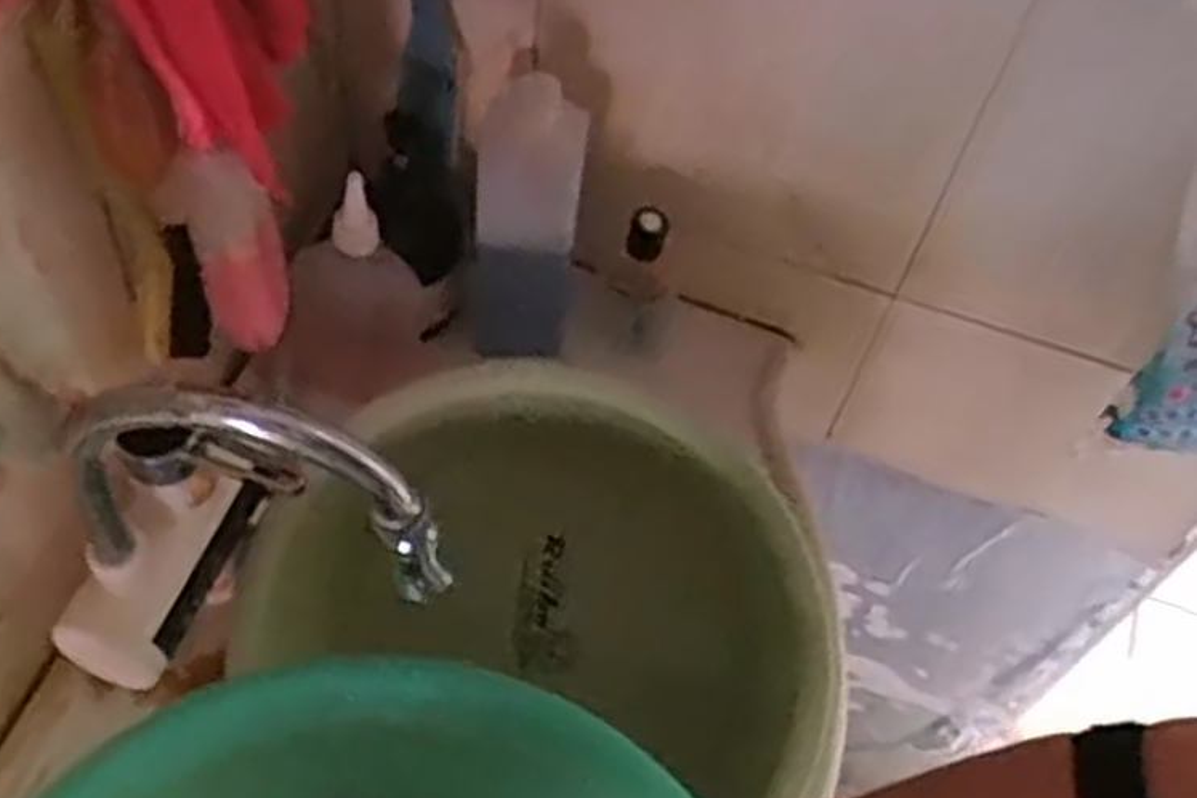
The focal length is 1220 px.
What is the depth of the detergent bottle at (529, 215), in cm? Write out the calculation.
Endpoints: (538, 70), (507, 358)
Physical size ≈ 17.6 cm
Apparent size = √((538 − 507)² + (358 − 70)²) = 290 px
Distance = focal length × physical size / apparent size = 1220 × 17.6 / 290 = 74.0 cm
